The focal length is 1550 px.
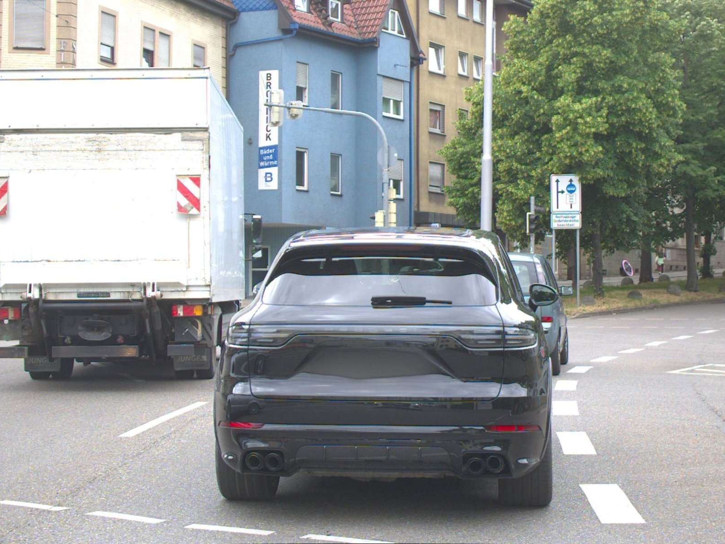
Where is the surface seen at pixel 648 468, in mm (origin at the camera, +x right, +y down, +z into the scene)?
(2048, 1399, 11147)

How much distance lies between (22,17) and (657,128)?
65.0 ft

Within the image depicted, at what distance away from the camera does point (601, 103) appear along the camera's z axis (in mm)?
45207

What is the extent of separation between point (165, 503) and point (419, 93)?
56.1 meters

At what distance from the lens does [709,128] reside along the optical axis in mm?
51442

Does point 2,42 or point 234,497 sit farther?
point 2,42

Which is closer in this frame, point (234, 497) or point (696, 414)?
point (234, 497)

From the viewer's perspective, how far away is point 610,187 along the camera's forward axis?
157 ft

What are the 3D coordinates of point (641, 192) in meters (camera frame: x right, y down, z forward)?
(8.32, -2.34, 46.36)

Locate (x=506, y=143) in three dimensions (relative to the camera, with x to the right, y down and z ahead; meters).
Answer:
(4.32, -3.83, 46.53)

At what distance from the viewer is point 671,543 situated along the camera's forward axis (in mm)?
8120

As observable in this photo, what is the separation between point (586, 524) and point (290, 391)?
1.89 m

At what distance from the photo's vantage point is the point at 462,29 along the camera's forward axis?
7005 cm

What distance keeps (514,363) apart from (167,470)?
3.57 metres

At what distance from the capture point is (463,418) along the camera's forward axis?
26.5ft

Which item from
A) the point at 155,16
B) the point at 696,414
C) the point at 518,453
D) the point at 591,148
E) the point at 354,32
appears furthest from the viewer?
the point at 354,32

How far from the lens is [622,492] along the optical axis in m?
9.93

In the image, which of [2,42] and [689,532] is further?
[2,42]

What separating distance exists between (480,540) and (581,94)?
127ft

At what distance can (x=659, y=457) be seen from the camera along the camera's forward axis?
1167 centimetres

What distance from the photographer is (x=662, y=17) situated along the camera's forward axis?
4534cm

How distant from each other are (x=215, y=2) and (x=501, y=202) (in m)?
16.6

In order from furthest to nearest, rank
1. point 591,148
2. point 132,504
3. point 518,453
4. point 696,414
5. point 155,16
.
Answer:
1. point 155,16
2. point 591,148
3. point 696,414
4. point 132,504
5. point 518,453
